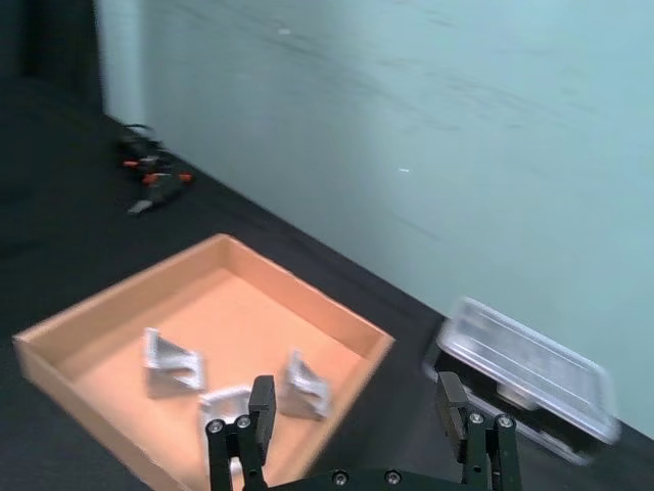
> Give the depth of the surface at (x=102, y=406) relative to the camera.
11.1 inches
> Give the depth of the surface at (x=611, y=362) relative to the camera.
25.5 inches
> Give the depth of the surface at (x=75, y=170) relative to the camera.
20.1 inches
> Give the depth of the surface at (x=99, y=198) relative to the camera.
18.8 inches
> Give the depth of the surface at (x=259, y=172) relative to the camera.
35.9 inches
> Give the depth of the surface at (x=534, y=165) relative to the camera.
23.9 inches
